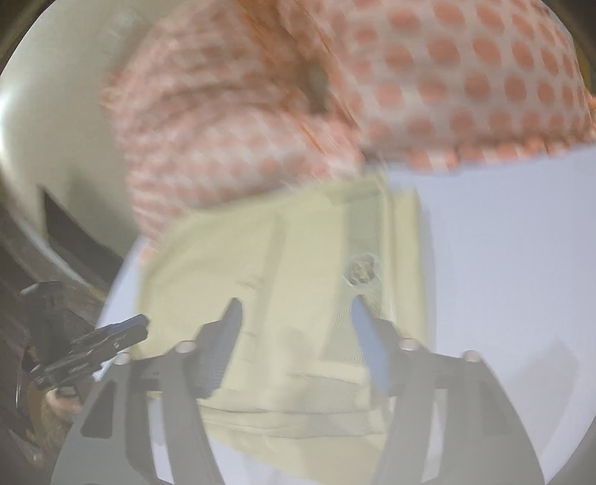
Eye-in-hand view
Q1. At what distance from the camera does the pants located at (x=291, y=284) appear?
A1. Roughly 16.7 centimetres.

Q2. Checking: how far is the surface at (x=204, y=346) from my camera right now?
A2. Roughly 7.4 centimetres.

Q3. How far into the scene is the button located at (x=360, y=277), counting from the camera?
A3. Roughly 14.4 centimetres.

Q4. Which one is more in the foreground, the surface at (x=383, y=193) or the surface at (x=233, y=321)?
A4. The surface at (x=233, y=321).

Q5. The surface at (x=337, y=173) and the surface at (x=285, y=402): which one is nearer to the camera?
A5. The surface at (x=285, y=402).

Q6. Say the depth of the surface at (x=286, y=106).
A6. Roughly 31.2 centimetres.

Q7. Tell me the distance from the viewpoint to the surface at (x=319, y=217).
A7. Roughly 19.2 centimetres.

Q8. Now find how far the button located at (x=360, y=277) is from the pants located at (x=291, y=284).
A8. Roughly 5.2 centimetres.

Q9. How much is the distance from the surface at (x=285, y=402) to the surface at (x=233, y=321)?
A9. Roughly 5.4 centimetres.

